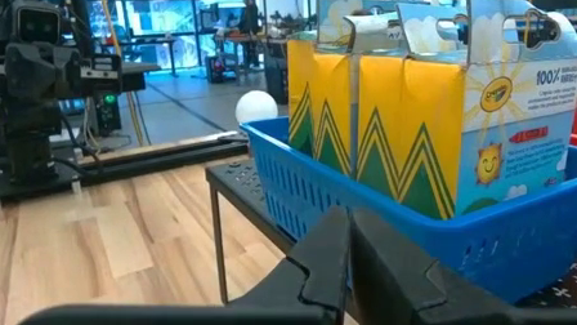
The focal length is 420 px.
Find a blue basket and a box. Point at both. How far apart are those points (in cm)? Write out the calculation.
Blue basket: at (513, 244), depth ≈ 13.7 cm
Box: at (466, 107), depth ≈ 12.7 cm
Offset in the image plane ≈ 4.8 cm
Depth offset = 13.7 - 12.7 = 1.0 cm
Total distance = √(offset in the image plane² + depth offset²) = √(4.8² + 1.0²) = 4.9 cm
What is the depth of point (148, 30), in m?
4.893
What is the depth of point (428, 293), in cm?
6.3
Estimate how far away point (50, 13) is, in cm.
51.9
